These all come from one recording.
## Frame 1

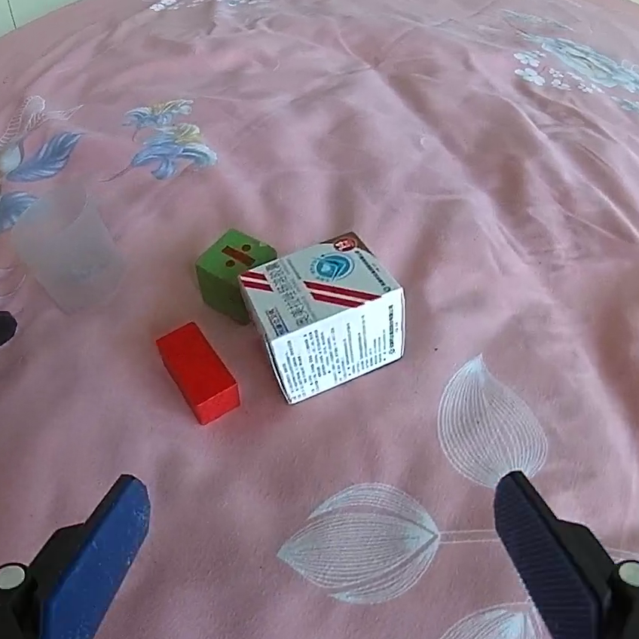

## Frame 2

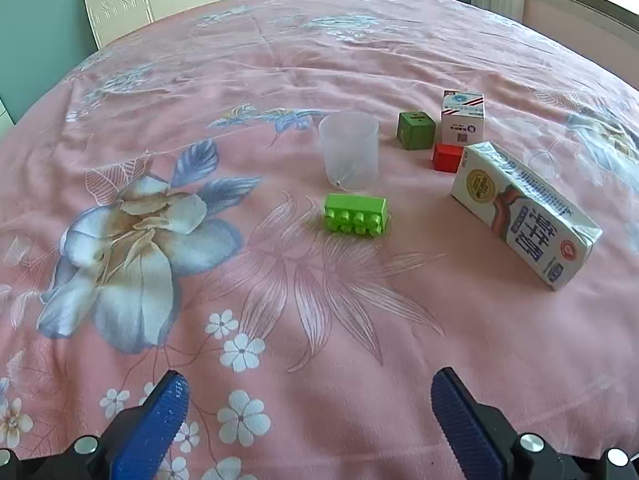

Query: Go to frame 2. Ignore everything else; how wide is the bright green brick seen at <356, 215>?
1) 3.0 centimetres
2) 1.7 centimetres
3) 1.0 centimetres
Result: 1)
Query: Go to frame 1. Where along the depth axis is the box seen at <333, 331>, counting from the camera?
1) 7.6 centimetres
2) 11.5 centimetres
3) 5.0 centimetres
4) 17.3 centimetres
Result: 4)
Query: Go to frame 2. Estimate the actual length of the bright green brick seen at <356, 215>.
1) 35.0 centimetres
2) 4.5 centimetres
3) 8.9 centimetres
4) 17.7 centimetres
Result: 2)
